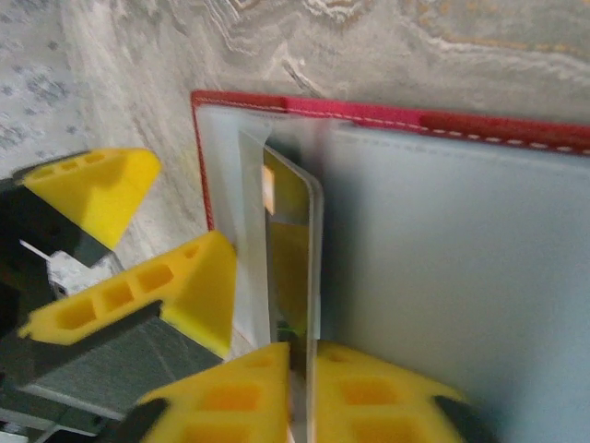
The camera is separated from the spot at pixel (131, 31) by 8.3 in.
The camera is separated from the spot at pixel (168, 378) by 4.4 in.
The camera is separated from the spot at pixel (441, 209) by 2.5 in.
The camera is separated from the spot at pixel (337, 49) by 3.2 in.
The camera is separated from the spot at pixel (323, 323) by 3.9 in.
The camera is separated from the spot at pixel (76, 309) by 4.2 in.
